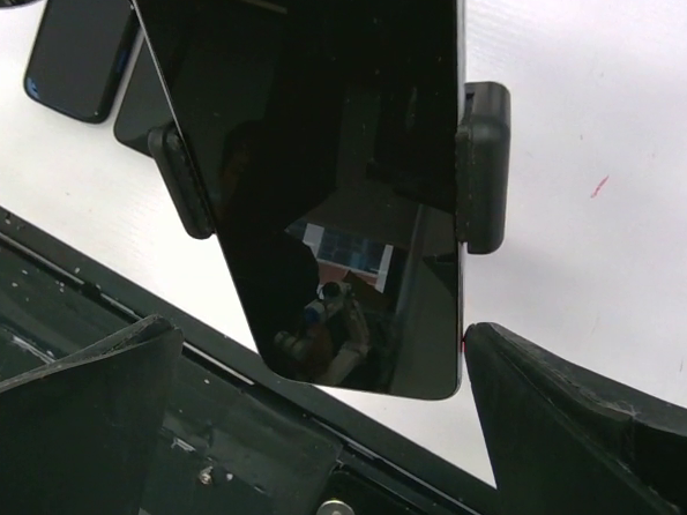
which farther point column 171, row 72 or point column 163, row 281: point column 163, row 281
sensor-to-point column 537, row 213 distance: 13.0in
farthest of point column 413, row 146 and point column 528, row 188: point column 528, row 188
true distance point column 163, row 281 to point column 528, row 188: 10.8in
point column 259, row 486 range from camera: 15.0in
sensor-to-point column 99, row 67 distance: 14.5in
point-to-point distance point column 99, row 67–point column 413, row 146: 13.6in
